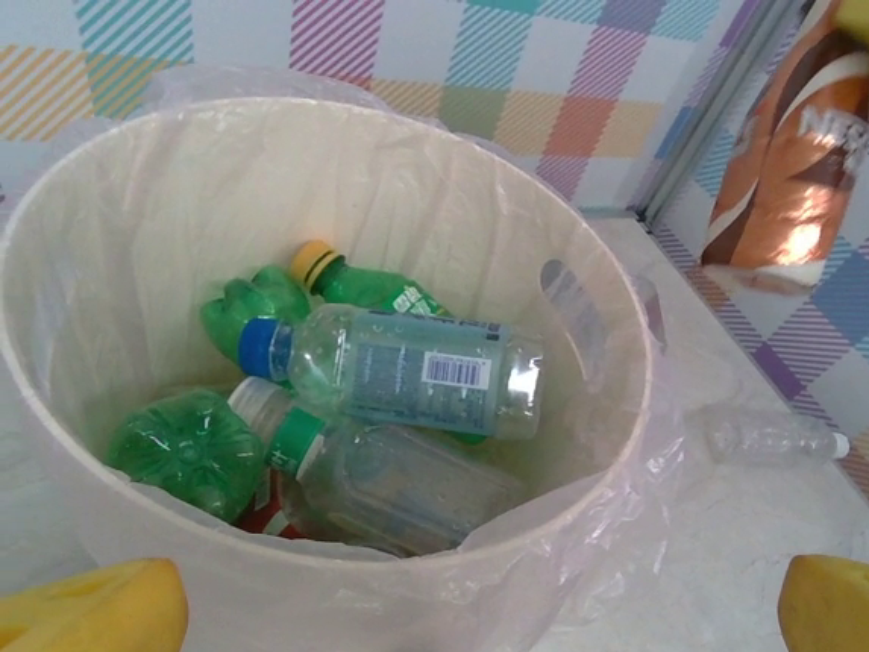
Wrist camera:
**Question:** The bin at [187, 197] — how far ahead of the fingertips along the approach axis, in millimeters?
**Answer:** 247mm ahead.

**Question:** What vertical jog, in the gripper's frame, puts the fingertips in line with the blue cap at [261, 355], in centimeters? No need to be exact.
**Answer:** Move the gripper 6cm down.

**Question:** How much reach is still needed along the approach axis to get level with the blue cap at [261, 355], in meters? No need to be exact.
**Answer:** Roughly 0.22m ahead of the tips.

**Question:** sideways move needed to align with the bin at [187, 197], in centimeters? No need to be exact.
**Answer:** Best guess: 15cm left.

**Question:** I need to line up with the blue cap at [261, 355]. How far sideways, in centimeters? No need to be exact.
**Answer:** It's 11cm left.

